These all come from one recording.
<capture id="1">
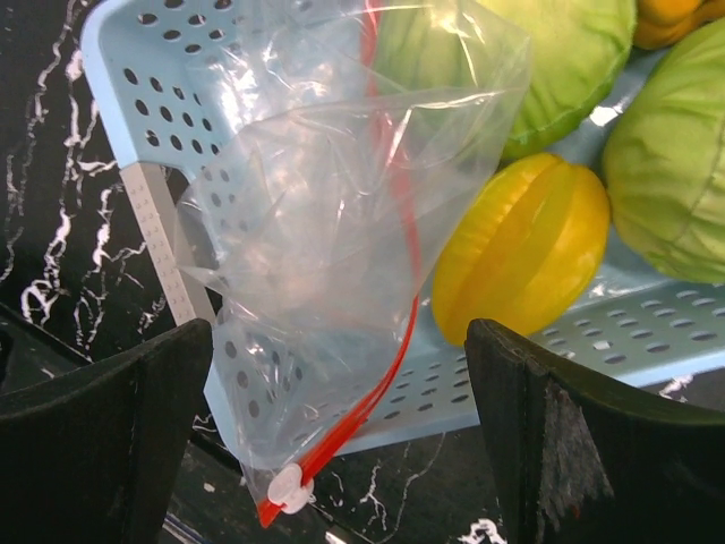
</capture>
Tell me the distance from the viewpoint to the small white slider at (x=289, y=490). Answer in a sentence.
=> Along the camera's viewing axis, the small white slider at (x=289, y=490) is 16.3 cm out.
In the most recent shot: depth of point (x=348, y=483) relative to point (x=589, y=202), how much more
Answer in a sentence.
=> The difference in camera distance, point (x=348, y=483) minus point (x=589, y=202), is 9.3 cm.
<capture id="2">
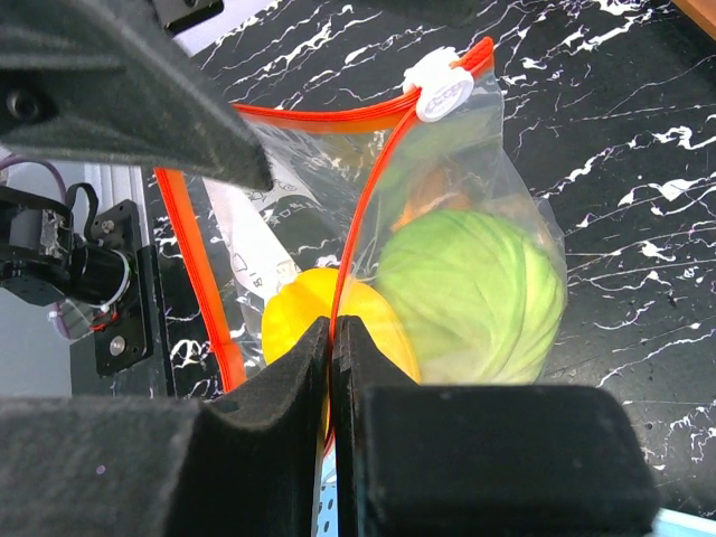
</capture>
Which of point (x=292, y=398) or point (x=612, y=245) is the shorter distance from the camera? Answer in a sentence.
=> Out of point (x=292, y=398) and point (x=612, y=245), closest to the camera is point (x=292, y=398).
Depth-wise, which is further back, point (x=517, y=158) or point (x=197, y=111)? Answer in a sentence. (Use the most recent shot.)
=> Of point (x=517, y=158) and point (x=197, y=111), the one farther from the camera is point (x=517, y=158).
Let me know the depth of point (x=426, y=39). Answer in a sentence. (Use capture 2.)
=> The estimated depth of point (x=426, y=39) from the camera is 42.7 cm.
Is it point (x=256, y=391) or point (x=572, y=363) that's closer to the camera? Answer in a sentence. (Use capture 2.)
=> Depth-wise, of point (x=256, y=391) and point (x=572, y=363), the nearer is point (x=256, y=391).
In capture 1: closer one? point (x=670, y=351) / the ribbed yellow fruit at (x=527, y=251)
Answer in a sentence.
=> Comparing point (x=670, y=351) with the ribbed yellow fruit at (x=527, y=251), the nearer to the camera is point (x=670, y=351).
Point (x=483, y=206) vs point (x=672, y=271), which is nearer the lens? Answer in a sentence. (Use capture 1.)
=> Comparing how far point (x=483, y=206) and point (x=672, y=271) are from the camera, the nearer is point (x=672, y=271).
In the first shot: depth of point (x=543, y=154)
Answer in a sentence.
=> From the lens, point (x=543, y=154) is about 19.0 cm away.
